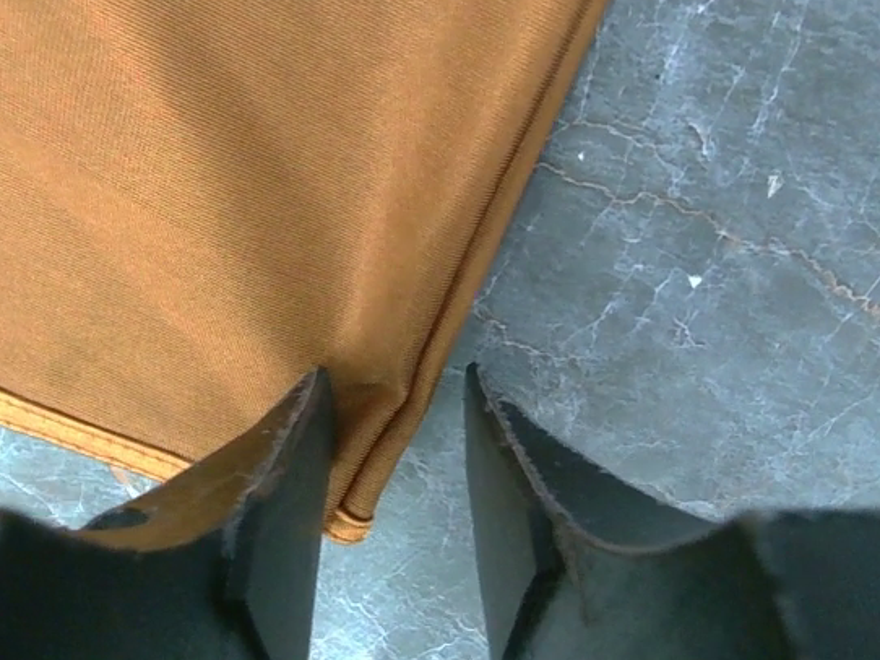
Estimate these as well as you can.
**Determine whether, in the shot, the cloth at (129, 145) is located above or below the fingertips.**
above

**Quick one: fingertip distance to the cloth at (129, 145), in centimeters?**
7.2 centimeters

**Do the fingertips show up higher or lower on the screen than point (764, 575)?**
higher

